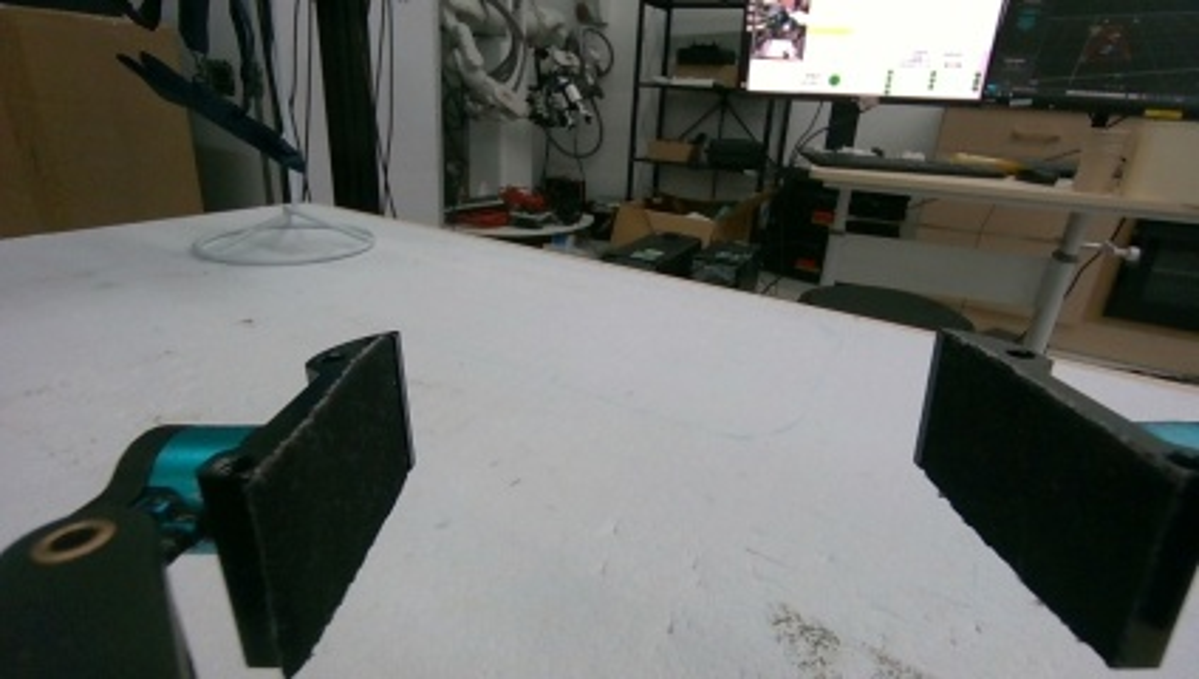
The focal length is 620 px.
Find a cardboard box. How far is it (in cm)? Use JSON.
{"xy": [714, 219], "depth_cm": 268.5}
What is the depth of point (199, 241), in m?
0.498
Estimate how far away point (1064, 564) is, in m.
0.071
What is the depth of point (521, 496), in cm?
21.7
